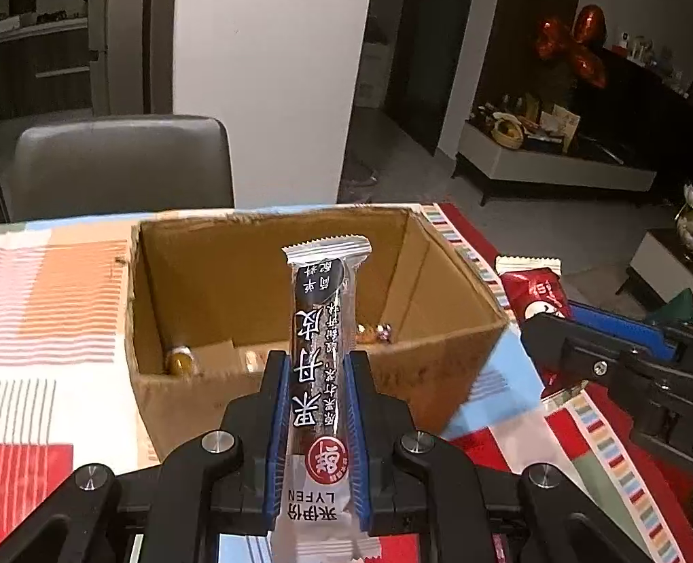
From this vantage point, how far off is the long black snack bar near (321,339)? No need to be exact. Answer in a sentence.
The long black snack bar near (321,339) sits about 126 mm away.

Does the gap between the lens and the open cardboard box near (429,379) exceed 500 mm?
no

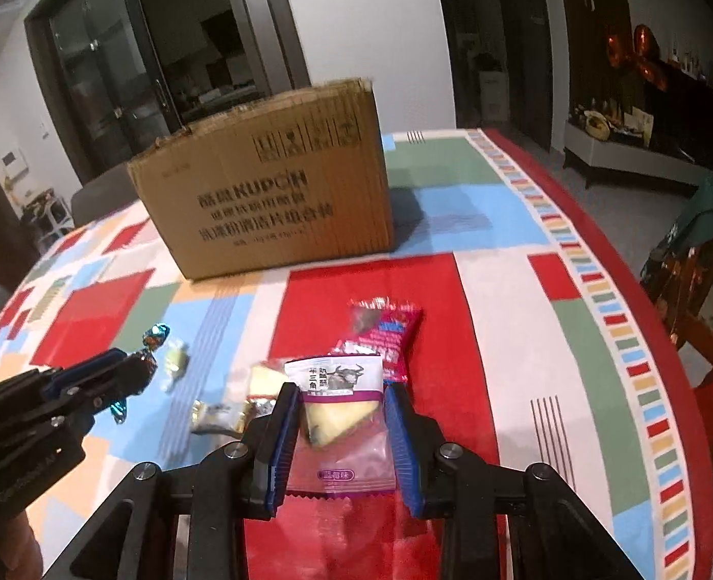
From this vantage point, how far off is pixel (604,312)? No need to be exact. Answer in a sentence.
Pixel (604,312) sits about 201 mm away.

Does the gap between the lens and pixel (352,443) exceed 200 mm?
no

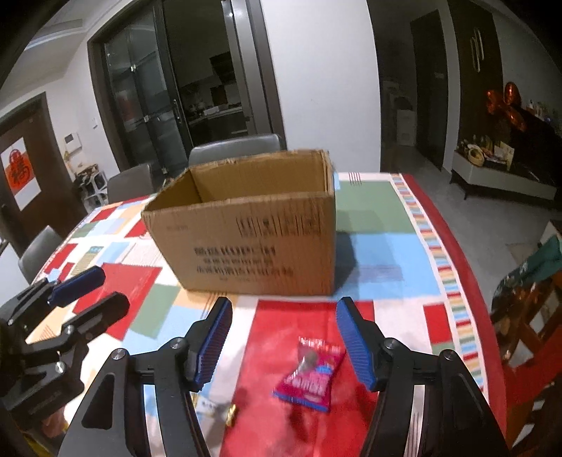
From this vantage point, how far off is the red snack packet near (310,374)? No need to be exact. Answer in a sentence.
The red snack packet near (310,374) sits about 185 mm away.

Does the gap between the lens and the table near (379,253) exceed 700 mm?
no

